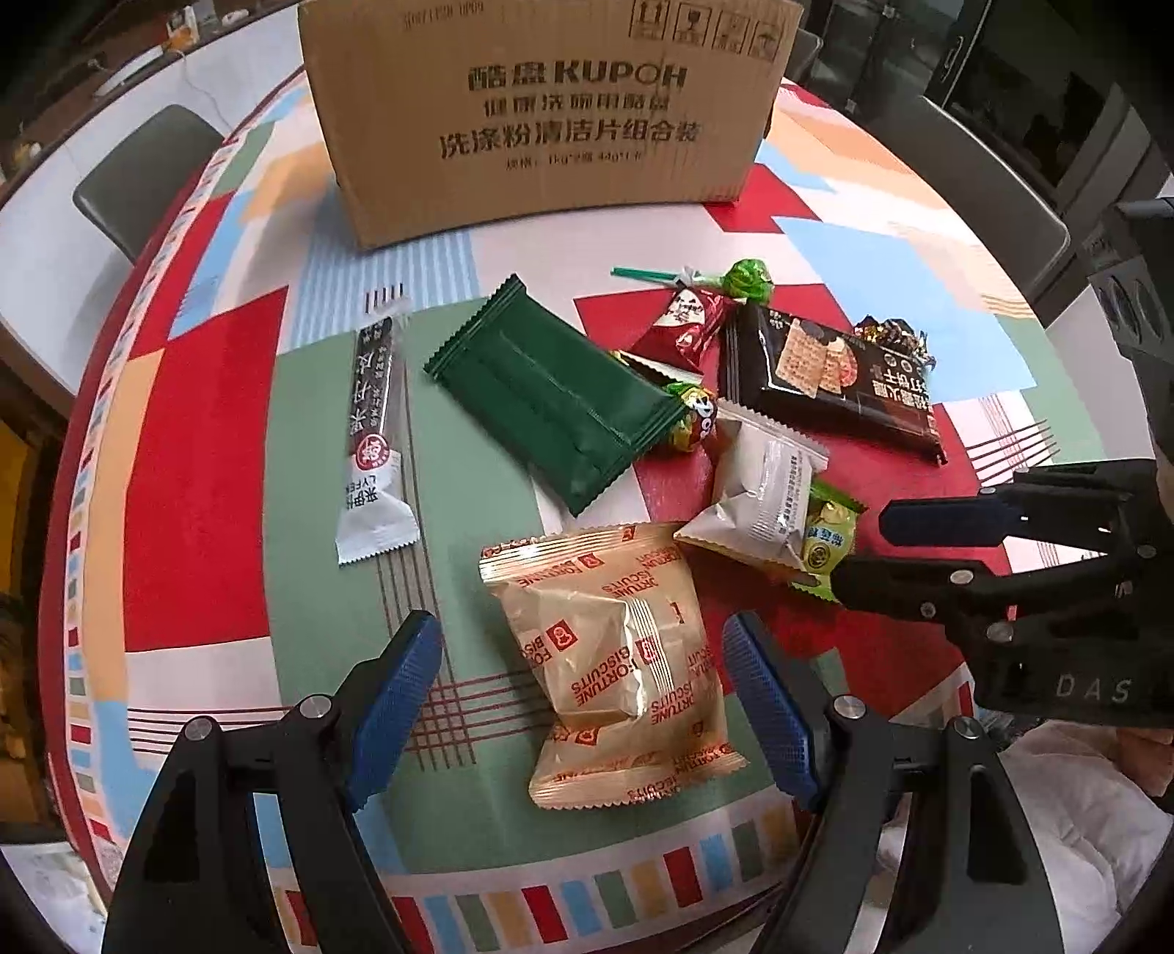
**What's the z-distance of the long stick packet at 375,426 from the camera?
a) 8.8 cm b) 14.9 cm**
b) 14.9 cm

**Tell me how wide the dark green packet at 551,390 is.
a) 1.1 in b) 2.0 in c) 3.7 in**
b) 2.0 in

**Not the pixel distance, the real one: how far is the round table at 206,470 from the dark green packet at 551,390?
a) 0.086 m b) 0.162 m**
b) 0.162 m

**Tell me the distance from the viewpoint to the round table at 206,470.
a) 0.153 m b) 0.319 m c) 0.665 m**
a) 0.153 m

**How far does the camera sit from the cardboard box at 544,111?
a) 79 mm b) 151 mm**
b) 151 mm

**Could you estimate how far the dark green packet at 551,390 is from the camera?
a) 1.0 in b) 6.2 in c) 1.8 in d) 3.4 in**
b) 6.2 in

